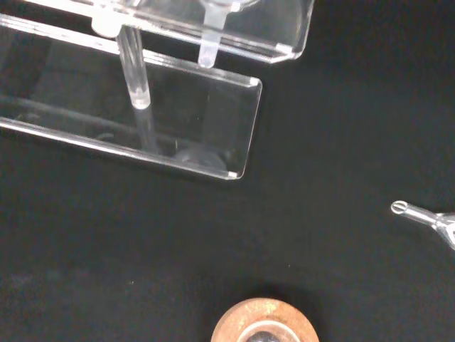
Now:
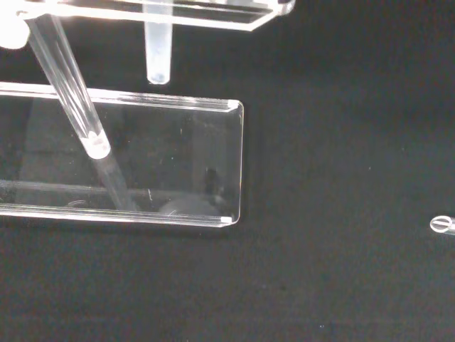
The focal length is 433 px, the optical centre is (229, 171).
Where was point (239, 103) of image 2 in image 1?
[259, 82]
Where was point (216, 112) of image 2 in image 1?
[239, 86]
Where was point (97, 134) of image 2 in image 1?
[143, 91]
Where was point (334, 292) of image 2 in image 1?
[304, 243]
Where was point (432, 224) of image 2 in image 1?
[392, 206]
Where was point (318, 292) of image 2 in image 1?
[292, 241]
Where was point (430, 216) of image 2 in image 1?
[391, 200]
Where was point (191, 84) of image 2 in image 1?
[222, 57]
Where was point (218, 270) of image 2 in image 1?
[219, 212]
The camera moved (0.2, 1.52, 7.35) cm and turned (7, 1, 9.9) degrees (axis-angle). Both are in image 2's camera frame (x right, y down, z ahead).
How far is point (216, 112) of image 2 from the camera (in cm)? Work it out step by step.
Match in image 1: (239, 86)
Lens distortion: small
Corrected for the turn = (239, 86) rotated by (-7, -1, -9.9) degrees = (221, 140)
Parallax in y = 140 - 112 = 28 px
Pixels from centre = 140 - 171 = -31 px
Depth = (focal length * move down - pixels from centre * move ahead) / parallax = (433 * 1.52 - (-31) * 7.35) / 28 = (658.16 - (-227.85)) / 28 = 886.01 / 28 = 31.6 cm
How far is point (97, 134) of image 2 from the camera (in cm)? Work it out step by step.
Match in image 1: (143, 91)
Lens distortion: small
Corrected for the turn = (143, 91) rotated by (-7, -1, -9.9) degrees = (128, 161)
Parallax in x = 128 - 97 = 31 px
Pixels from centre = 128 - 229 = -101 px
Depth = (focal length * move right - pixels from centre * move ahead) / parallax = (433 * 0.2 - (-101) * 7.35) / 31 = (86.6 - (-742.35)) / 31 = 828.95 / 31 = 26.7 cm
